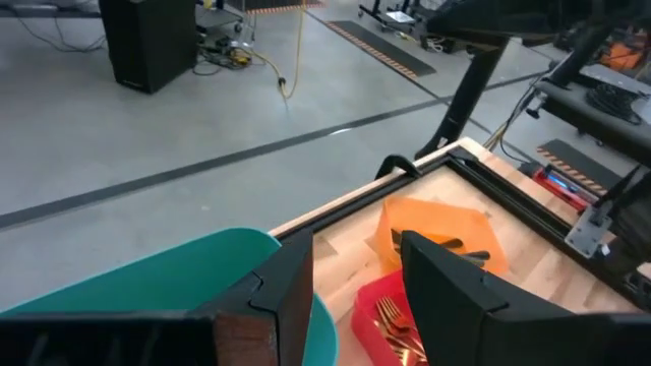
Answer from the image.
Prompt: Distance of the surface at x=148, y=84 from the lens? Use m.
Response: 2.15

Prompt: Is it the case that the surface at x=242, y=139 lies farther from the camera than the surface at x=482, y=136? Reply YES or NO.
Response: NO.

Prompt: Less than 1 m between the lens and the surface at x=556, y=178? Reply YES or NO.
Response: NO.

